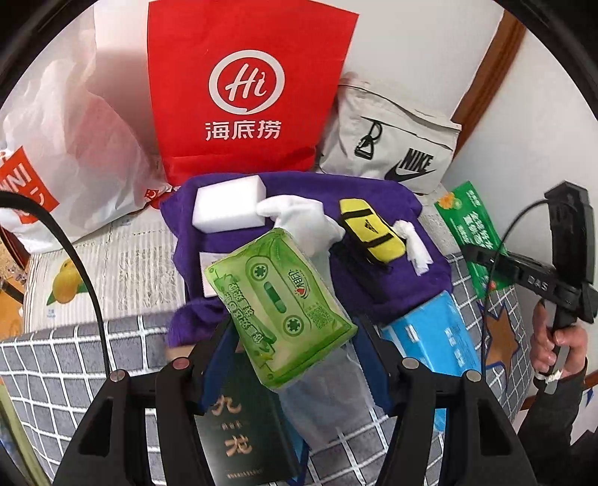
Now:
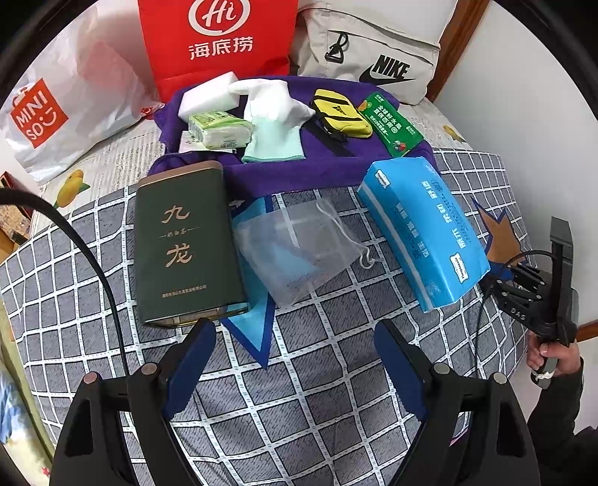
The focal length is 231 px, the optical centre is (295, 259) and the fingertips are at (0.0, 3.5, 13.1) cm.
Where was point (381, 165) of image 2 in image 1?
[413, 319]
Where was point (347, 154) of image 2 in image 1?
[378, 295]
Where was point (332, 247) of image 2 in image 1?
[358, 393]
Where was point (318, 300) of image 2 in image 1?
[344, 438]
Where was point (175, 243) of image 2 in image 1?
[231, 434]
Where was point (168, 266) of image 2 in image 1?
[230, 455]
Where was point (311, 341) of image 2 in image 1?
[337, 469]
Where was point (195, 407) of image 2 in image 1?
out of view
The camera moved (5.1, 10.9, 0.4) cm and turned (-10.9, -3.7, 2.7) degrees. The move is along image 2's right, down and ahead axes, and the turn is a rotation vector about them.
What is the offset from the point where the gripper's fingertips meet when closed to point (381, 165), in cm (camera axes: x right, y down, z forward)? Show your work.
In image 1: (413, 319)
Lens distortion: too large to triangulate
Depth by eye ≈ 20.3 cm
Right of the camera ≈ 8.6 cm
Down from the camera ≈ -9.3 cm
Offset = (right, down, depth) - fingertips = (8.6, -9.3, 20.3) - (0.0, 3.5, 13.1) = (8.6, -12.8, 7.2) cm
Between the fingers? no
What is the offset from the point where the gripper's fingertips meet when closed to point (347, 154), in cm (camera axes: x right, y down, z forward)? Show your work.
In image 1: (378, 295)
Lens distortion: too large to triangulate
Depth by eye ≈ 26.6 cm
Right of the camera ≈ 6.6 cm
Down from the camera ≈ -13.4 cm
Offset = (right, down, depth) - fingertips = (6.6, -13.4, 26.6) - (0.0, 3.5, 13.1) = (6.6, -16.9, 13.5) cm
Between the fingers? no
